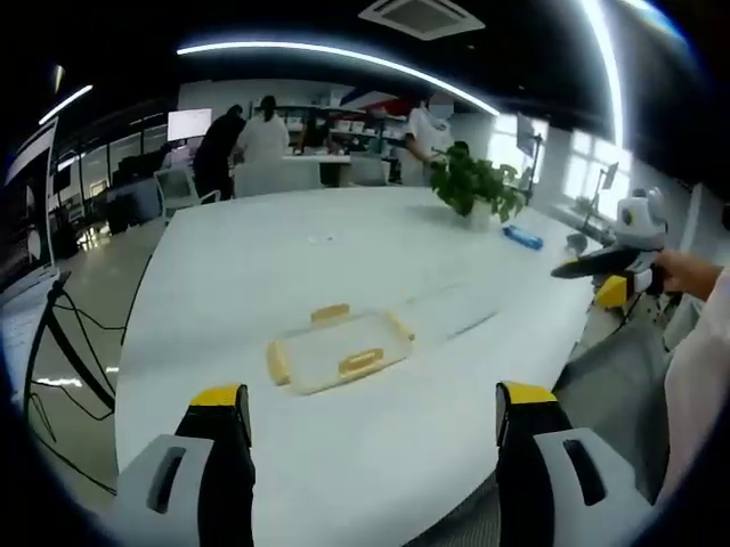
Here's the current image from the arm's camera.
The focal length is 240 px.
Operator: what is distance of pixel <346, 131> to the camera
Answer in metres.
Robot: 4.376 m
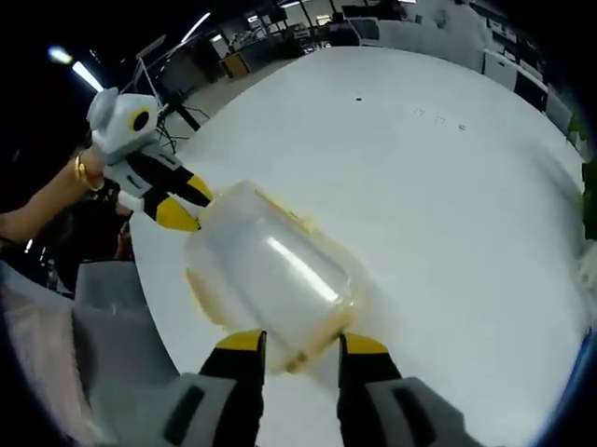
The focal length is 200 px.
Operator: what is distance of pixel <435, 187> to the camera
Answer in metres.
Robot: 0.196 m
